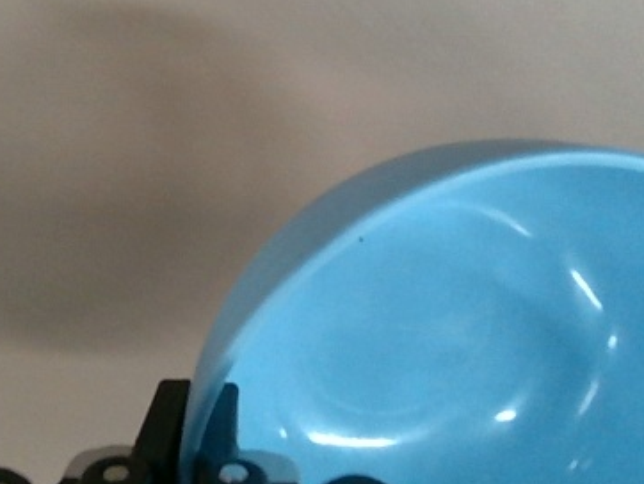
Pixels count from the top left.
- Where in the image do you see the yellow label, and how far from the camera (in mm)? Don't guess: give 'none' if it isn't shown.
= none
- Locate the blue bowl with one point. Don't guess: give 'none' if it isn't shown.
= (516, 362)
